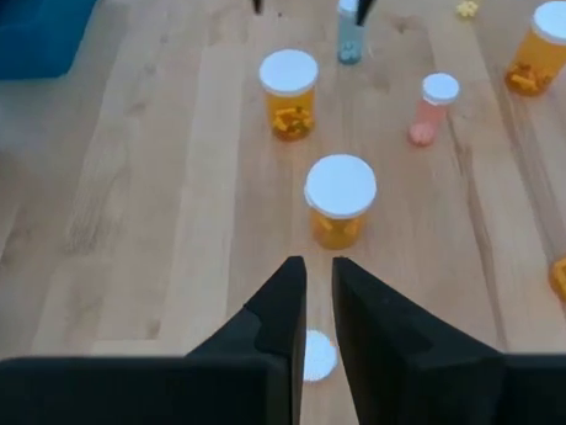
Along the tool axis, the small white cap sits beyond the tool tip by 7.6 centimetres.
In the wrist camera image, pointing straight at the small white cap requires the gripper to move down.
